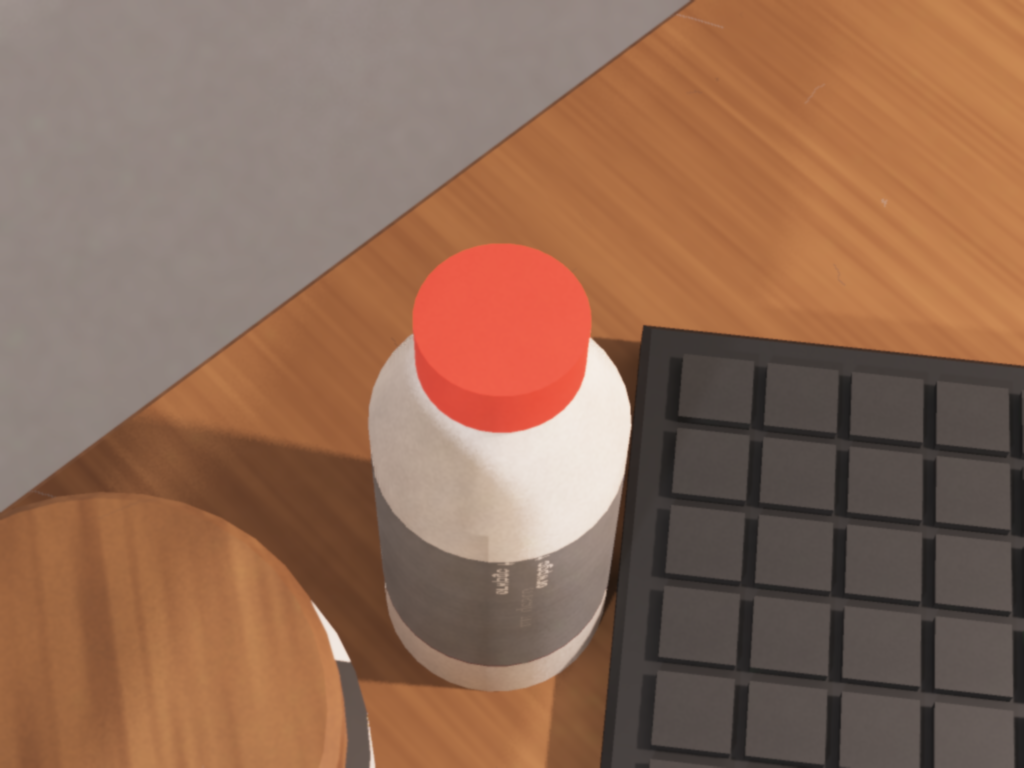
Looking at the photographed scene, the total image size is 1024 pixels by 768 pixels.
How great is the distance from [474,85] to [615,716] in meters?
1.013

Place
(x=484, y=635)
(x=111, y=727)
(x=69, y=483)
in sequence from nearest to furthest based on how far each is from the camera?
1. (x=111, y=727)
2. (x=484, y=635)
3. (x=69, y=483)

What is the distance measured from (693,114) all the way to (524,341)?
18.2 cm

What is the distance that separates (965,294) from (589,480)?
6.20 inches

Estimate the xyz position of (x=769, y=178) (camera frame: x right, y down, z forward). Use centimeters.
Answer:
(6.4, -5.1, 47.5)

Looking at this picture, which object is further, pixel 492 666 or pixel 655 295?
pixel 655 295

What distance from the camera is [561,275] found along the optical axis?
325 mm

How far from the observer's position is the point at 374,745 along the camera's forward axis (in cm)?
40.2

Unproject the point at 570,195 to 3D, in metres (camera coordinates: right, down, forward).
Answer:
(0.014, -0.047, 0.472)

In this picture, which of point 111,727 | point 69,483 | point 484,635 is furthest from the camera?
point 69,483

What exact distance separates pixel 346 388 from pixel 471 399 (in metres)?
0.132

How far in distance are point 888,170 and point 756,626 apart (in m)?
0.137

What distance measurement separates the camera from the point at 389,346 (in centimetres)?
45.0

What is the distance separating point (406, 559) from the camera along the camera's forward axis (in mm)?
367

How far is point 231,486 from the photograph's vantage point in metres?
0.431

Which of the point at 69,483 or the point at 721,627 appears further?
the point at 69,483

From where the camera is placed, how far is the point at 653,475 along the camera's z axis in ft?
1.374

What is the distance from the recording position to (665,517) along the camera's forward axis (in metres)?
0.414

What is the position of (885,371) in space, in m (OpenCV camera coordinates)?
(0.085, -0.003, 0.433)

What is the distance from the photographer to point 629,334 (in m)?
0.453

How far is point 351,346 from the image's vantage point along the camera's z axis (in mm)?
450

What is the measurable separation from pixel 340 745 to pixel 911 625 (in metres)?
0.170

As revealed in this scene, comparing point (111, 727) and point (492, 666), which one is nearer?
point (111, 727)
